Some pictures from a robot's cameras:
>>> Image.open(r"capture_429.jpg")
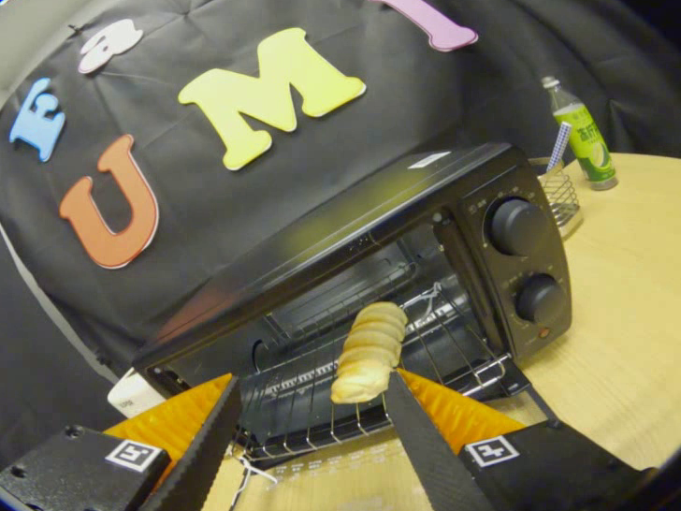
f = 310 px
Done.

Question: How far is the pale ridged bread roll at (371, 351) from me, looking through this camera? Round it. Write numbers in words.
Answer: twenty centimetres

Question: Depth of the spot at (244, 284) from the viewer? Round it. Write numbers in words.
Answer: twenty-one centimetres

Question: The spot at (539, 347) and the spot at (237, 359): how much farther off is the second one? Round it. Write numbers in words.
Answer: eleven centimetres

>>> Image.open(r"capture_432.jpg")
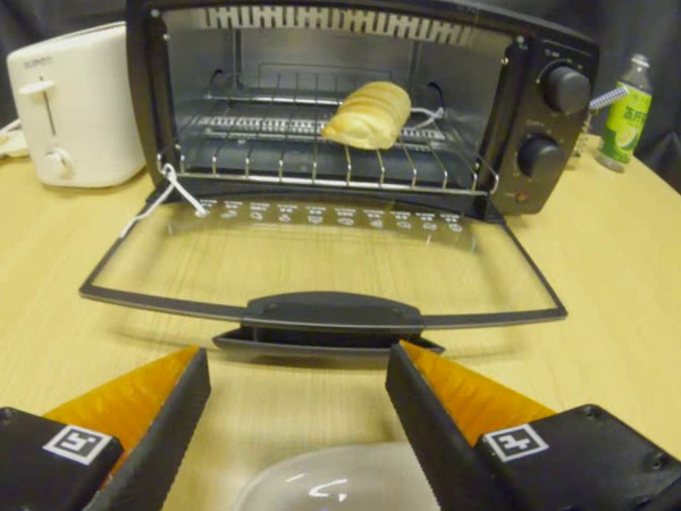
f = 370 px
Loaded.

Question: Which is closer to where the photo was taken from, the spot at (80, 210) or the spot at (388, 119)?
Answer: the spot at (388, 119)

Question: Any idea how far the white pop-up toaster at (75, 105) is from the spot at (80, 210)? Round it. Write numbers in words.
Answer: eleven centimetres

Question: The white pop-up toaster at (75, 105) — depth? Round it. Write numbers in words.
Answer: twenty-one centimetres

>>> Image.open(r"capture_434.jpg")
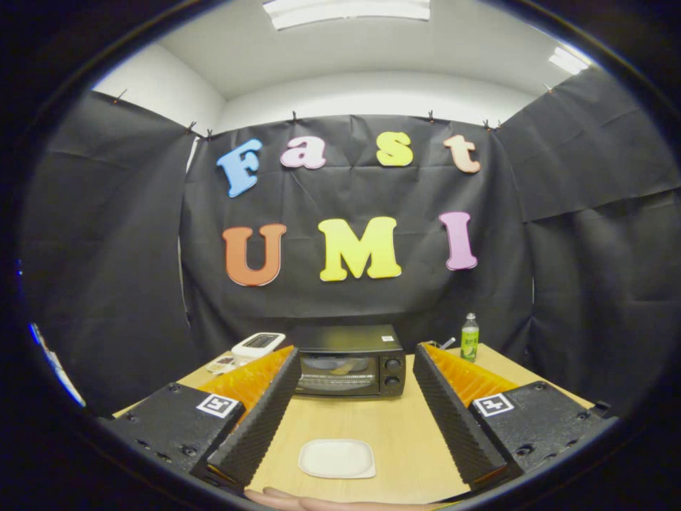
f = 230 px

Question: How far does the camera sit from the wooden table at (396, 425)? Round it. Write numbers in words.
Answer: thirty-eight centimetres

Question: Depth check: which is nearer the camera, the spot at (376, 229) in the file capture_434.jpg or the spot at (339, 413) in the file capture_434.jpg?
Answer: the spot at (339, 413) in the file capture_434.jpg

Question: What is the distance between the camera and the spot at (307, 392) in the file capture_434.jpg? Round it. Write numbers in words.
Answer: fifty-three centimetres

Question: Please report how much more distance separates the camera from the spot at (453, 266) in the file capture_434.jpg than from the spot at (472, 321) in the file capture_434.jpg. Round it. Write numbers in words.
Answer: thirty centimetres

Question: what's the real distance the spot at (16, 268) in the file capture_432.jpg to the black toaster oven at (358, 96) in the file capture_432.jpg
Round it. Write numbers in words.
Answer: thirty centimetres

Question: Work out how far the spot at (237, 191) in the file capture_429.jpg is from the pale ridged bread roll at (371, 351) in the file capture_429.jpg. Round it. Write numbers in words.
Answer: fifty centimetres

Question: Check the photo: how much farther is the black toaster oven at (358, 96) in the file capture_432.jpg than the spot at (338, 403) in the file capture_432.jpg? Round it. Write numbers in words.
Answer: six centimetres

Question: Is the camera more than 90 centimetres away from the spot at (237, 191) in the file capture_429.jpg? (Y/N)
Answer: N

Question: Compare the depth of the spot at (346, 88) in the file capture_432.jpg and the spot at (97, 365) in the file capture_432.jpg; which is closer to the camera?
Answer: the spot at (97, 365) in the file capture_432.jpg

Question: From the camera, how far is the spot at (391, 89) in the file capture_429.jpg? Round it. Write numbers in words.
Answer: fifty-four centimetres

